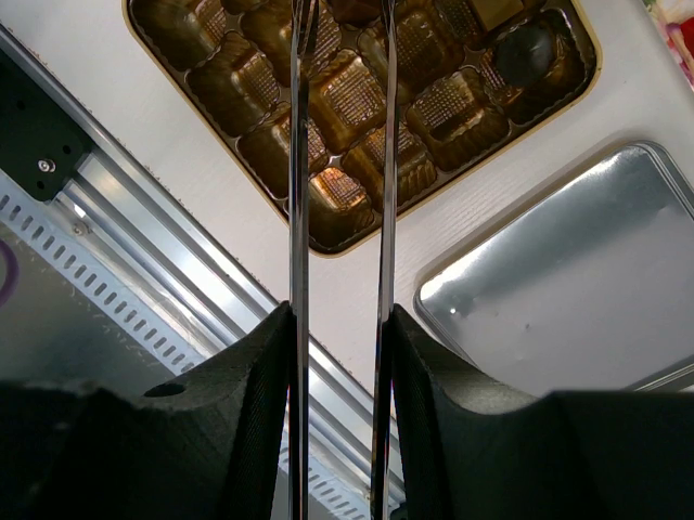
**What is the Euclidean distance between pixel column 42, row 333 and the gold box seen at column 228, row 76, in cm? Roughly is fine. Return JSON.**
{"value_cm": 31}

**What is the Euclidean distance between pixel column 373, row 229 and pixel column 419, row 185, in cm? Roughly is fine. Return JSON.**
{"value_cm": 4}

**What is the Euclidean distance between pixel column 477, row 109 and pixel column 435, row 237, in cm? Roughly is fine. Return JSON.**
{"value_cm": 9}

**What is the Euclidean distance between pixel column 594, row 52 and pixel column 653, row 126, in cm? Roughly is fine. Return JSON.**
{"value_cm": 9}

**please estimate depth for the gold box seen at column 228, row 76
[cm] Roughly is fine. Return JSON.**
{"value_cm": 24}

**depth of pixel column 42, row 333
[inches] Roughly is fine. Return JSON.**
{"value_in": 15}

